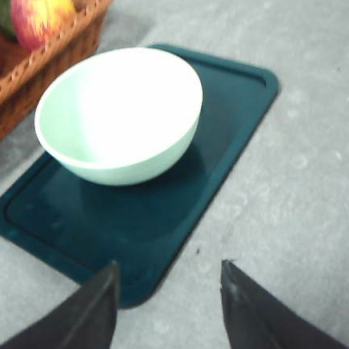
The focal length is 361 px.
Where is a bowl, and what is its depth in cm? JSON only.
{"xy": [118, 115], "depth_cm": 34.2}
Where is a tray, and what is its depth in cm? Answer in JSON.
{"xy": [146, 227], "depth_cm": 28.7}
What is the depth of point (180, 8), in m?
0.47
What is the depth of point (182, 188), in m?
0.30
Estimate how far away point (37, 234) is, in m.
0.30
